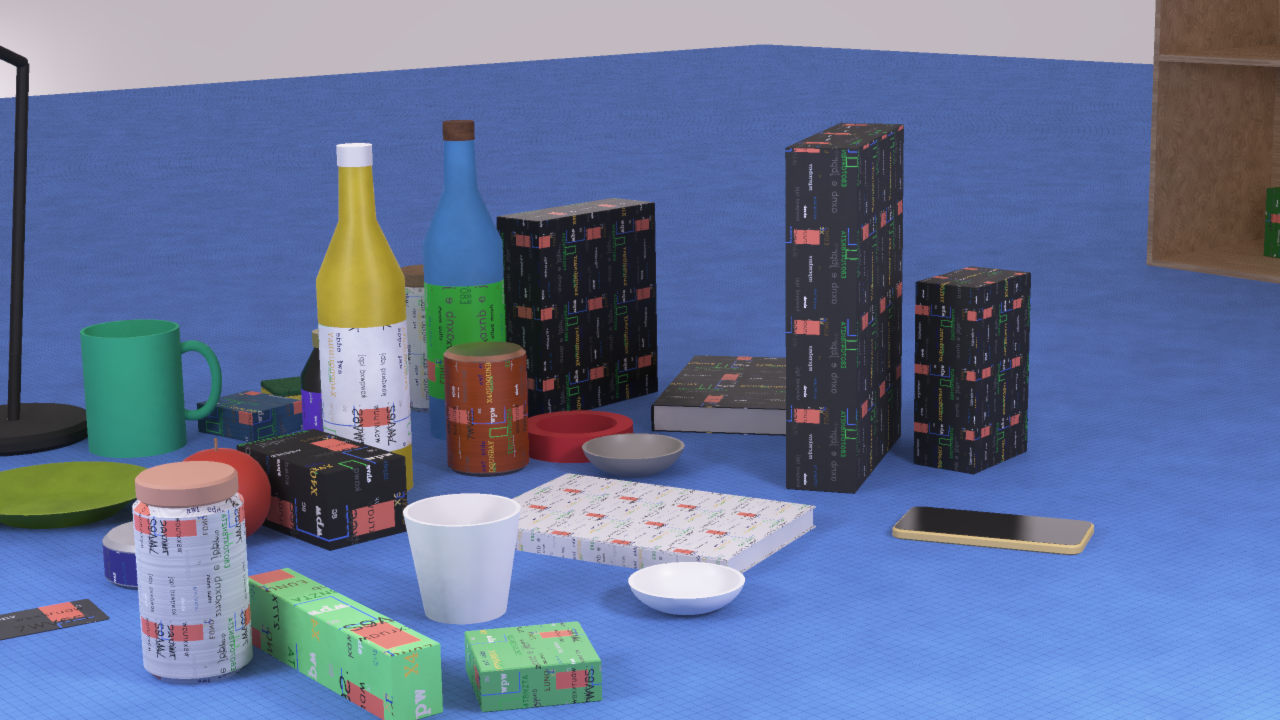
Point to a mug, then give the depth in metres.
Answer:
(139,387), 1.920 metres

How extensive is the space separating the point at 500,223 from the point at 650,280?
7.20 inches

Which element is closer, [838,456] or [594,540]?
[594,540]

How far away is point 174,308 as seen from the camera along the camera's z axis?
2.681 m

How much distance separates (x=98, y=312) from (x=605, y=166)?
1.630m

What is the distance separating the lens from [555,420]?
196.2cm

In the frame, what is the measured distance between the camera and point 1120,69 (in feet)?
20.969

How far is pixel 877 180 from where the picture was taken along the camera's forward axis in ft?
5.884

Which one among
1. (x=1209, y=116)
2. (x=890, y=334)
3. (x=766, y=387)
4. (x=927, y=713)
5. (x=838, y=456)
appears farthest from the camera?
(x=1209, y=116)

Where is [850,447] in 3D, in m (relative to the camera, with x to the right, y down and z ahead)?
(0.179, 0.075, 1.760)

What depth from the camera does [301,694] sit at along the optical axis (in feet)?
4.366

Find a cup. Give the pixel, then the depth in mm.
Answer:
[463, 554], 1438 mm

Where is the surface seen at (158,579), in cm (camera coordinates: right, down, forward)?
(-31.1, 14.2, 133.4)

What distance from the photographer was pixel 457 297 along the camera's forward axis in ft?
6.367

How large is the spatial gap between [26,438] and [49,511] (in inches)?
8.81

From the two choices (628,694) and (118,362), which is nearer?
(628,694)

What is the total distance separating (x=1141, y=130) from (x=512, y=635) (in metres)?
3.556

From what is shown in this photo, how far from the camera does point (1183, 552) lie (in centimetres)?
159.2

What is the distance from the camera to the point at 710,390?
2046 mm
